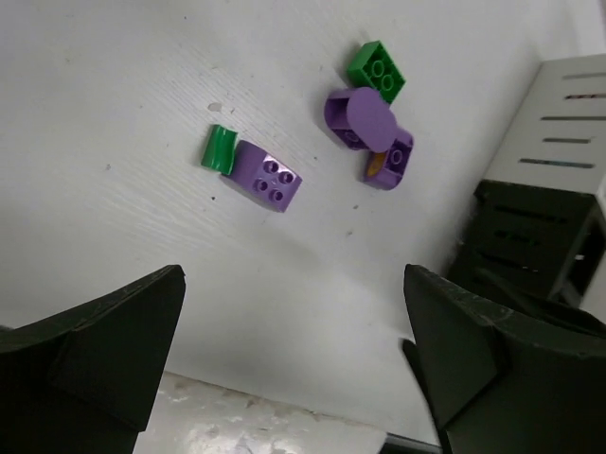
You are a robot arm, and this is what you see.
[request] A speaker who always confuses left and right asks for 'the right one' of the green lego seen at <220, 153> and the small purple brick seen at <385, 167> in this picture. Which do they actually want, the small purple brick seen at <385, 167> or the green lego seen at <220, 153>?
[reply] The green lego
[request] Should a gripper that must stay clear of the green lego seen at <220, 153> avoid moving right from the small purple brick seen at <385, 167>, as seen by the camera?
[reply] No
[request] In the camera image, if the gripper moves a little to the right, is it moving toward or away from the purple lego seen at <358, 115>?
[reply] Toward
